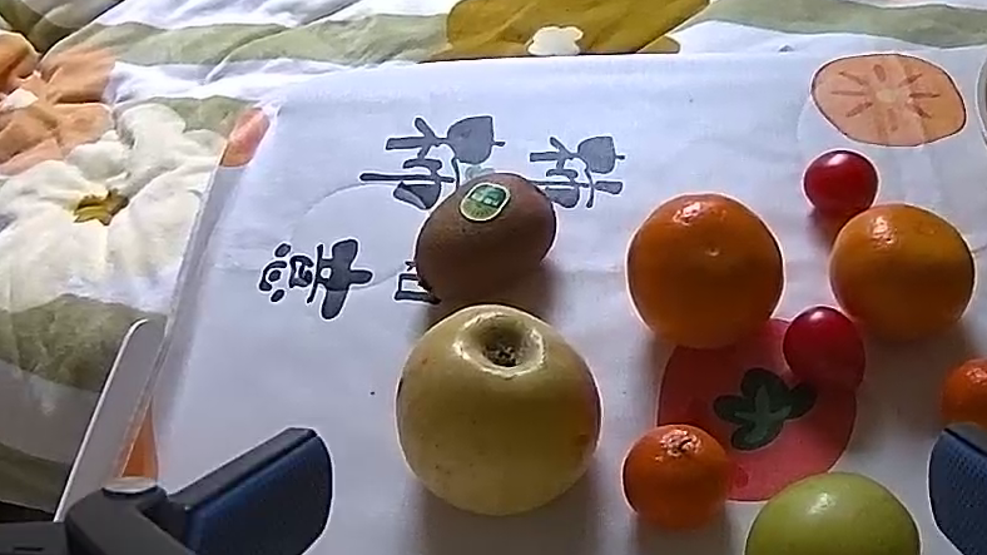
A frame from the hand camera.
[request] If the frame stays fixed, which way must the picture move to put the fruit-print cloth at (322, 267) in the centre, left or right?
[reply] right
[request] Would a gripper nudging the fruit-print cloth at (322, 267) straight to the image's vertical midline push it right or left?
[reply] right
